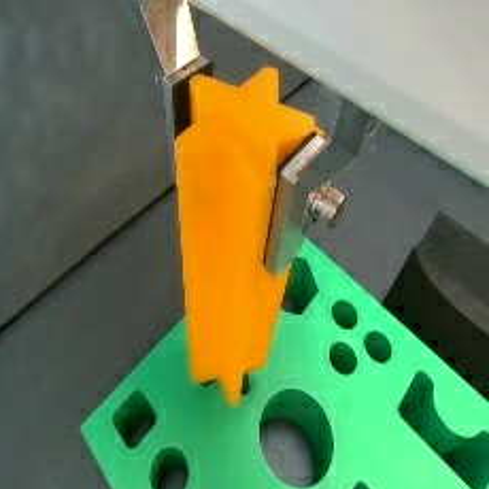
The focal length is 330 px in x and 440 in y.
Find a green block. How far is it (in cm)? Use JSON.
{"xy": [166, 447], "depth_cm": 23.5}
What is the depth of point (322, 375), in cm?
25.8
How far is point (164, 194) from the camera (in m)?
0.42
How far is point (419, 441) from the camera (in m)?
0.23
